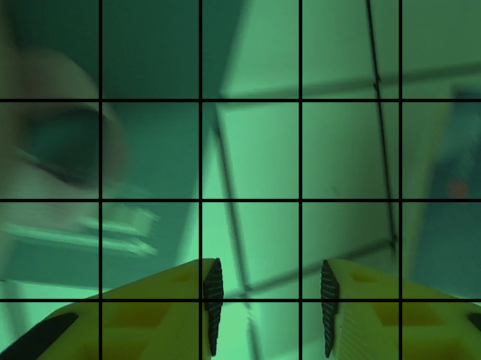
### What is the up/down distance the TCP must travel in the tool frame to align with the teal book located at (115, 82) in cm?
up: 3.1 centimeters

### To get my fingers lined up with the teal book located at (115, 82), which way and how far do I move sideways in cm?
left: 6.4 centimeters

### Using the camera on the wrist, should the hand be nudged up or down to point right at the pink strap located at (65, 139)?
up

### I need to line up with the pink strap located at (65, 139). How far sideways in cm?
left: 8.0 centimeters

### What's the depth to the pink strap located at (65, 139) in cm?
13.8 centimeters

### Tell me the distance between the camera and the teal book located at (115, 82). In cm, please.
14.6 centimeters

